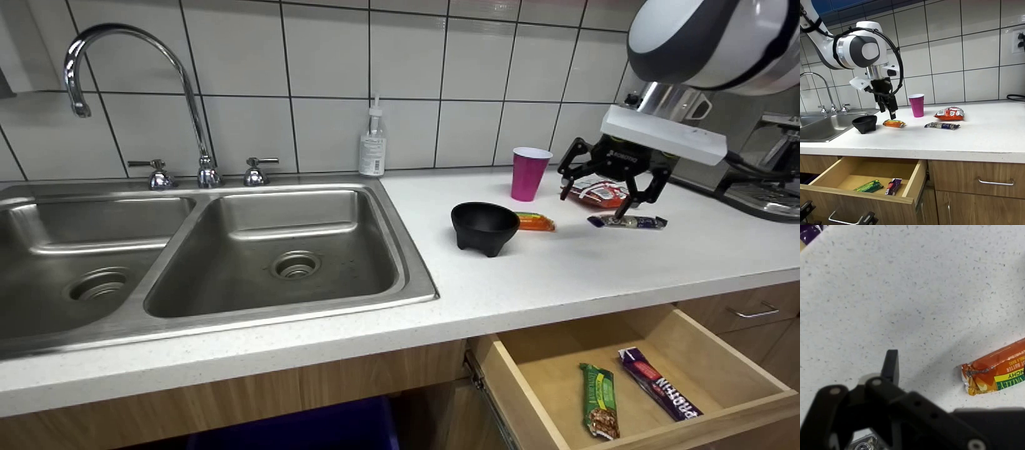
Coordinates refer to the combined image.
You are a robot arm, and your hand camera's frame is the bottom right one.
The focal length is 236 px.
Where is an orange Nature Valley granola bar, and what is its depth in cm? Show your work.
Location: (1007, 361)
Edges: (1009, 345), (1022, 381)
Size in pixels = √((1022 - 1009)² + (381 - 345)²) = 38 px
True size ≈ 4.5 cm
Depth = focal length × true size / size in pixels = 236 × 4.5 / 38 = 27.9 cm
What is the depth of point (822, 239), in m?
0.196
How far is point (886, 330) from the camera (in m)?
0.241
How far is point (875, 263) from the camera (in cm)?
21.2
